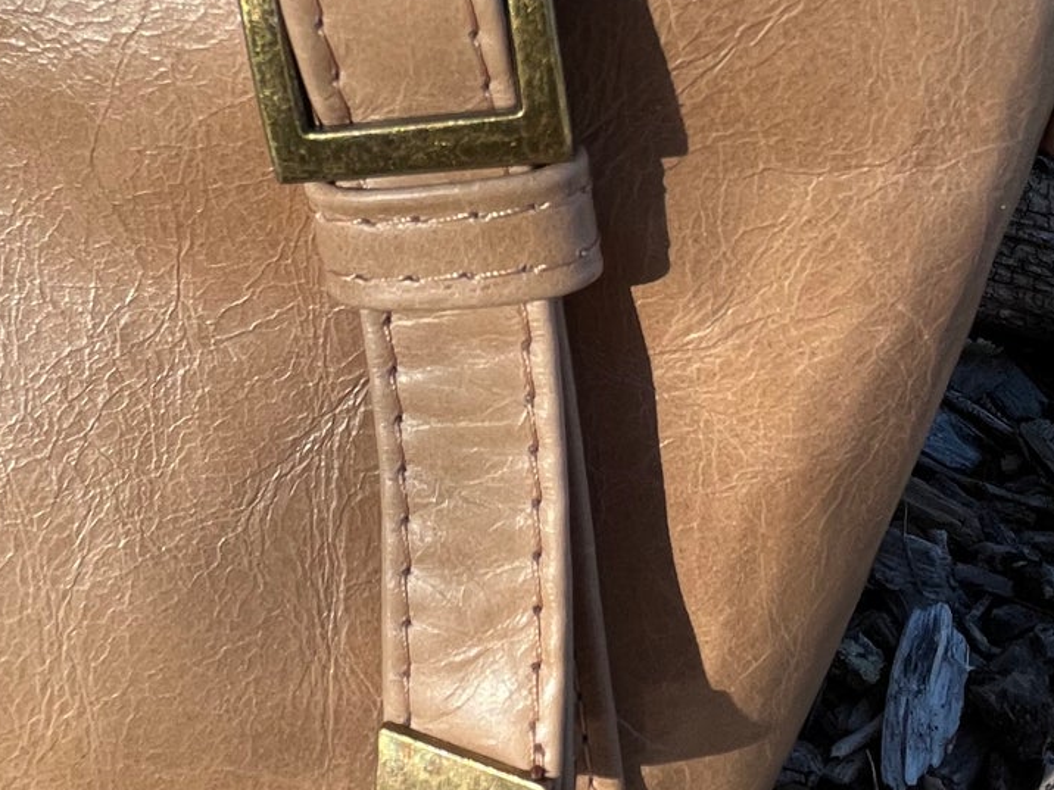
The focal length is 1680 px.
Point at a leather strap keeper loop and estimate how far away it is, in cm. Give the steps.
Location: (460, 240)
Endpoints: (318, 249), (595, 228)
Span in pixels = sqrt((595 - 318)^2 + (249 - 228)^2) = 278 px
Real span ≈ 2.6 cm
Distance = focal length * real span / span in pixels = 1680 * 2.6 / 278 = 15.7 cm
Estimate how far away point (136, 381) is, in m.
0.182
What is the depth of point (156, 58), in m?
0.173
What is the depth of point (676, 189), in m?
0.170
